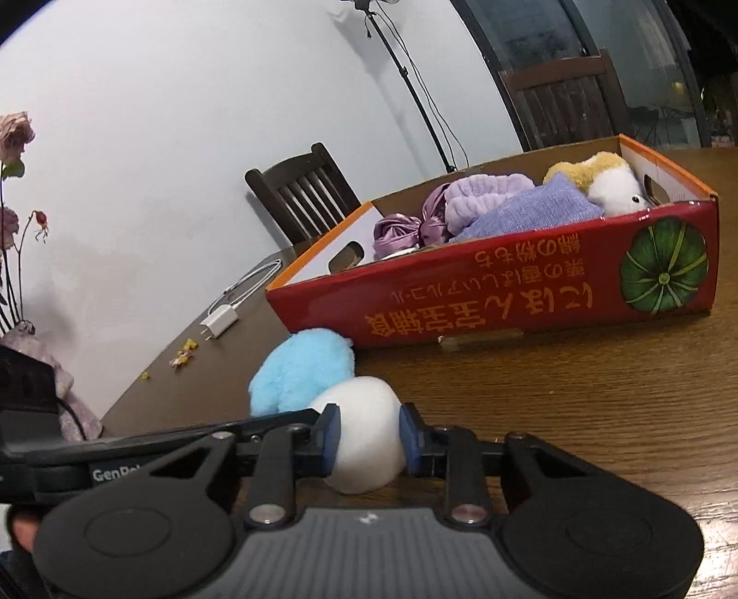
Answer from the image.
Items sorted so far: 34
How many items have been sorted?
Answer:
34 items
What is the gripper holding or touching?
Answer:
a rounded white object
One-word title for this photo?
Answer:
Tabletop
Find the distance between the spot @ <365, 433> and the camera.
Answer:
approximately 0.144 metres
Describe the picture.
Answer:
A black gripper is around a rounded white object on a wooden table, with a fluffy blue item behind it and a red box of soft items beyond.
